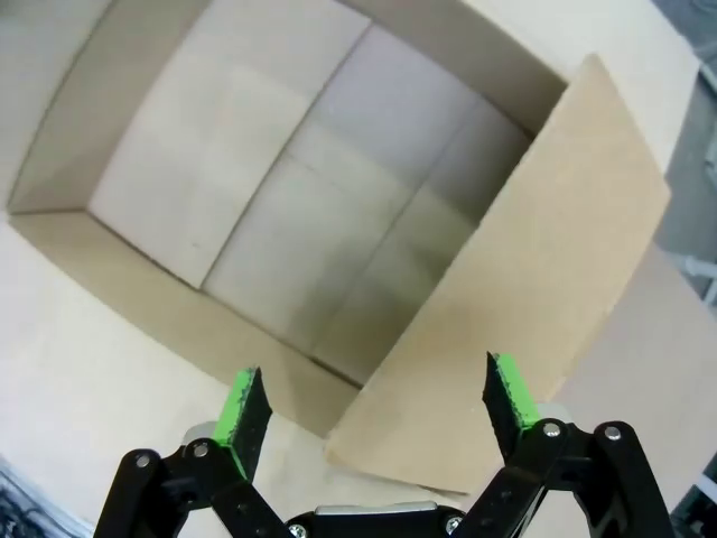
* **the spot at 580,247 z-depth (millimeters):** 198
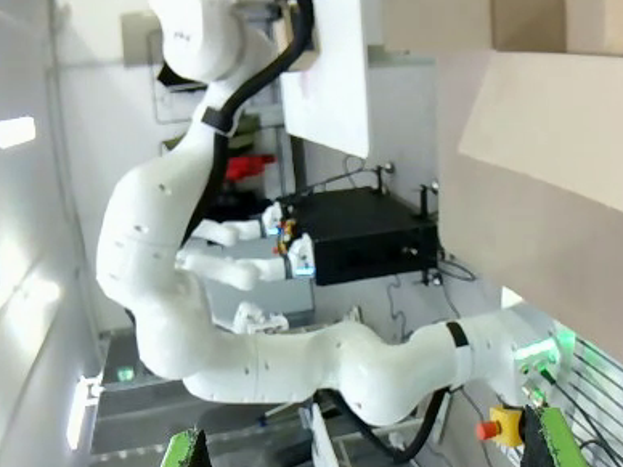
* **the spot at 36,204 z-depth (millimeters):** 4873
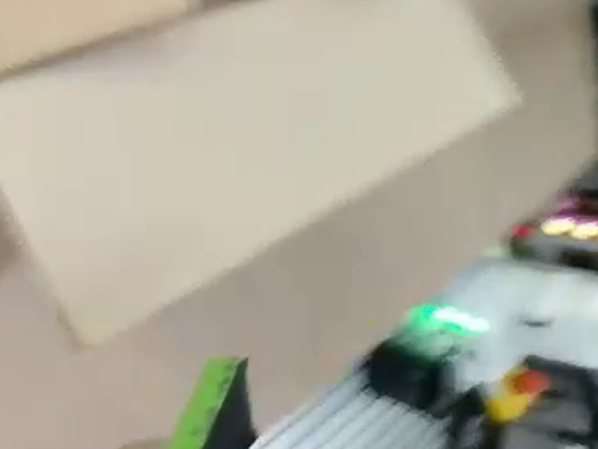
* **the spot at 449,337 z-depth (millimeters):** 872
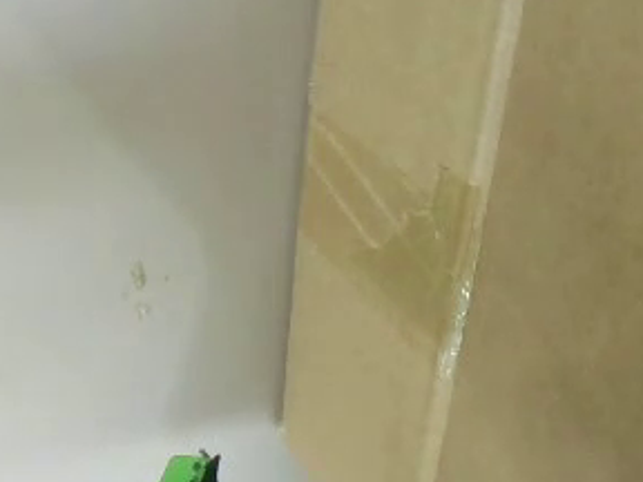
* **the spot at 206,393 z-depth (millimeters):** 318
